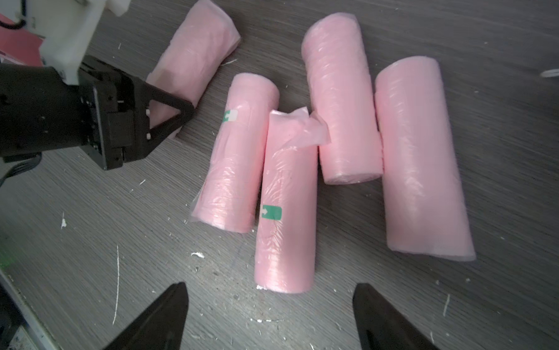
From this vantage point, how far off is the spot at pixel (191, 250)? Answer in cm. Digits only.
22.3

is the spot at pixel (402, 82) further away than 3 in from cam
yes

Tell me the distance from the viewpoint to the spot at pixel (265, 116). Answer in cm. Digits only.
19.1

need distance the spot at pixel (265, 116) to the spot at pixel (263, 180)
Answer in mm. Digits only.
56

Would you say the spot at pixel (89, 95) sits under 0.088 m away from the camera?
no

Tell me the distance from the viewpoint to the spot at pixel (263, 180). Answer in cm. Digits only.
19.7

